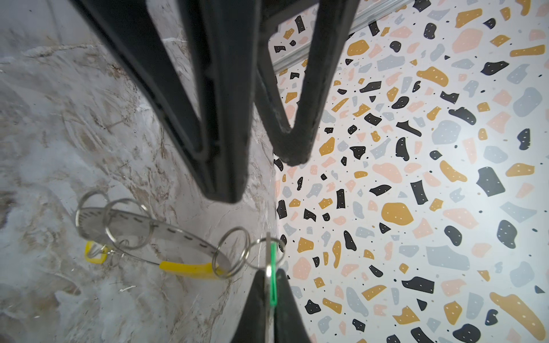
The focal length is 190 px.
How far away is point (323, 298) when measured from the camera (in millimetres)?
525

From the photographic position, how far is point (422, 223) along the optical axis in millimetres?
459

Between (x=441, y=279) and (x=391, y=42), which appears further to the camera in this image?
(x=391, y=42)

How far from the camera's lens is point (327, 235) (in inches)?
22.04

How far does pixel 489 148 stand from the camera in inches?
16.96

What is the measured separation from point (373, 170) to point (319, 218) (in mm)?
201

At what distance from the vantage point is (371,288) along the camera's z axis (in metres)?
0.478

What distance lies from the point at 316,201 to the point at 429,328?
35.2 cm

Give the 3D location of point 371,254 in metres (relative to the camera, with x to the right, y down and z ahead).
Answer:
(0.261, 0.205, 0.495)

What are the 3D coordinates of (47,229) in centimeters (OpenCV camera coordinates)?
(-23.4, 5.9, 20.2)

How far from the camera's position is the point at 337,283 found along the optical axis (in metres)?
0.517

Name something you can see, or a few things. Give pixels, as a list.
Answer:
- yellow sleeve (187, 269)
- keyring (145, 209)

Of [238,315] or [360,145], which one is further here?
[360,145]

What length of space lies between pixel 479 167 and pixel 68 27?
0.774 metres

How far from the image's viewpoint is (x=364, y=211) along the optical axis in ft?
1.725

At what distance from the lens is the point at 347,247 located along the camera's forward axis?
52.6cm

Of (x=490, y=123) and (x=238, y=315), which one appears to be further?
(x=490, y=123)

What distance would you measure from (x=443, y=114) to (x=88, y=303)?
0.750 metres
